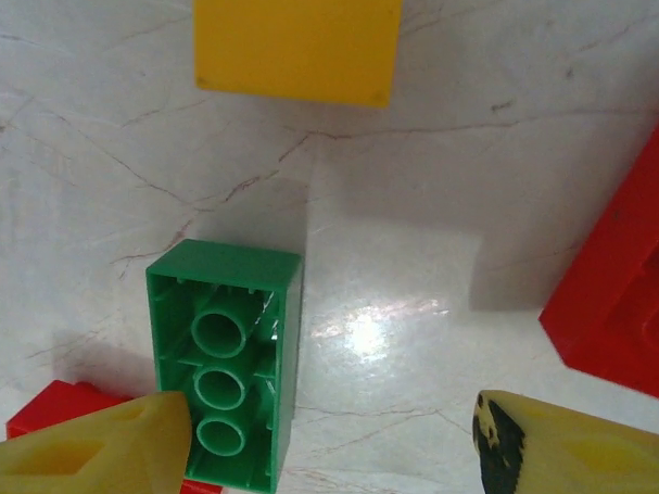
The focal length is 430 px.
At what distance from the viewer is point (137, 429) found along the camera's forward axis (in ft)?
0.235

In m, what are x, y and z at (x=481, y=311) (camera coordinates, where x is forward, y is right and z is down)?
(0.111, 0.040, 0.017)

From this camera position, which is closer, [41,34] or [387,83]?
[387,83]

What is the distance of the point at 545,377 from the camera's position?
4.55 inches

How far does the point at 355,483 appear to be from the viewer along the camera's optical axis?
5.49 inches

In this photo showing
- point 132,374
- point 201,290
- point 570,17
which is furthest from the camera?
point 132,374

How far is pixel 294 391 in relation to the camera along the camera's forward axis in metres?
0.128

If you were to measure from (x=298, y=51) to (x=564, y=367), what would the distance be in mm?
104

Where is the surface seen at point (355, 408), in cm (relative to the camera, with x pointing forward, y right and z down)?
(12.8, 0.8, 4.9)

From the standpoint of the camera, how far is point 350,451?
0.135m

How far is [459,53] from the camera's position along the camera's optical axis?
9.0 centimetres

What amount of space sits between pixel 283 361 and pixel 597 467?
6.5 cm

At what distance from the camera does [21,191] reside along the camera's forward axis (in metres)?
0.116

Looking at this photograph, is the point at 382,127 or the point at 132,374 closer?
the point at 382,127

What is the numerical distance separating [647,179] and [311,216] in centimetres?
7.2

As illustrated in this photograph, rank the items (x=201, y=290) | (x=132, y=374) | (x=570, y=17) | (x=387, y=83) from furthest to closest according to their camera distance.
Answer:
(x=132, y=374) > (x=201, y=290) > (x=570, y=17) > (x=387, y=83)

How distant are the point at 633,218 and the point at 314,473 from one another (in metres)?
0.118

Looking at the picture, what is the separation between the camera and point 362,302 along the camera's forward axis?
115 mm

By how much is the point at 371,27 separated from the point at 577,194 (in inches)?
2.54

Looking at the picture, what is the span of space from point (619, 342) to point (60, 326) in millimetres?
151

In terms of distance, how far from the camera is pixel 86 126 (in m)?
0.107

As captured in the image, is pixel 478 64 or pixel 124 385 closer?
pixel 478 64

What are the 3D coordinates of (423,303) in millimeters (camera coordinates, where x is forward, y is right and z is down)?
(112, 25, 15)
